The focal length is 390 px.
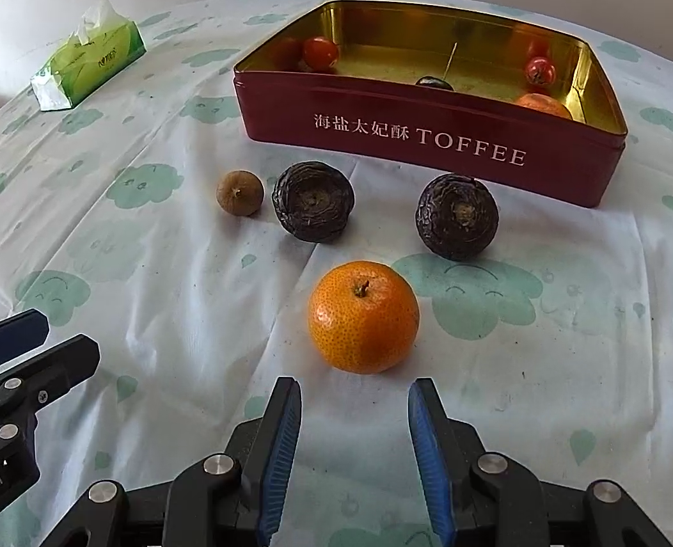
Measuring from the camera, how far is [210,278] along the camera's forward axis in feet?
0.60

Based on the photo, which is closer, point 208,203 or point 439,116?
point 439,116

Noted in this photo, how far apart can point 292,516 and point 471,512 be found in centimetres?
7.9

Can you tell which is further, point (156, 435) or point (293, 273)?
point (293, 273)

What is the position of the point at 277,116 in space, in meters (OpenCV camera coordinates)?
(-0.037, -0.097, 0.228)

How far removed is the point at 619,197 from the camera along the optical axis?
0.640ft

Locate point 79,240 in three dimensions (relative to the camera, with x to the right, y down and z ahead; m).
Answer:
(-0.165, -0.023, 0.213)

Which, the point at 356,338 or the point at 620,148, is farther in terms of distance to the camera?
the point at 620,148

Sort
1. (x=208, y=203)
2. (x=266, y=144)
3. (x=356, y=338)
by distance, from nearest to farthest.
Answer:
(x=356, y=338), (x=208, y=203), (x=266, y=144)

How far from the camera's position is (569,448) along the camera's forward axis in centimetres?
12.0

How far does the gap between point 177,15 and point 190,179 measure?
0.52 metres

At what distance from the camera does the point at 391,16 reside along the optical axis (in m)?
0.30

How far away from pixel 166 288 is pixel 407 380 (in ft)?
0.40

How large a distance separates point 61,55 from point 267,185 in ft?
1.24

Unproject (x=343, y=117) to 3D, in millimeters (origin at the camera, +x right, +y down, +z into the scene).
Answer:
(3, -89, 212)

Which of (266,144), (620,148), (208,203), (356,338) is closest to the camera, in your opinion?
(356,338)

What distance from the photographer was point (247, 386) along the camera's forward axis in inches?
5.84

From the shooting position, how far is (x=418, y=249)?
182mm

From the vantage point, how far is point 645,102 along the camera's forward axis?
0.894 feet

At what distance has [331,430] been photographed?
136 mm

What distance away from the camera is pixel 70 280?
0.19 metres

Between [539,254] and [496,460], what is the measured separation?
0.429 ft

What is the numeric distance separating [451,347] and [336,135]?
0.14 metres
